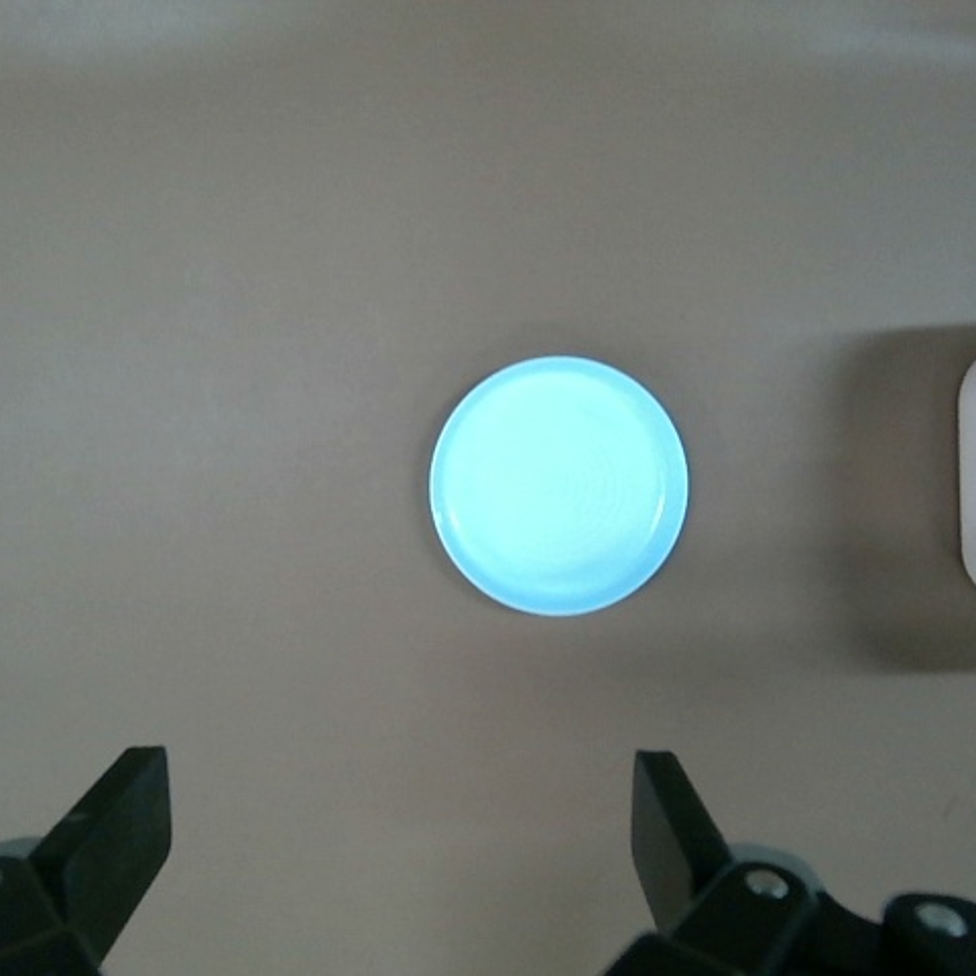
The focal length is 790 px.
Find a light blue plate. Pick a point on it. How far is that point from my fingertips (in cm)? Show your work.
Where the fingertips would meet: pixel (400, 794), depth ≈ 16.4 cm
Light blue plate: pixel (558, 472), depth ≈ 58.3 cm
Forward = object depth - fingertip depth = 58.3 - 16.4 = 41.9 cm
Right of the fingertips ≈ 9.0 cm
Down from the fingertips ≈ -8.0 cm
Straight-line distance = √(forward² + right² + down²) = √(41.9² + 9.0² + (-8.0)²) = 43.6 cm
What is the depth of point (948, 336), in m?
0.581
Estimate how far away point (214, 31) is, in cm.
58.2
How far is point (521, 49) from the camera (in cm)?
57.9
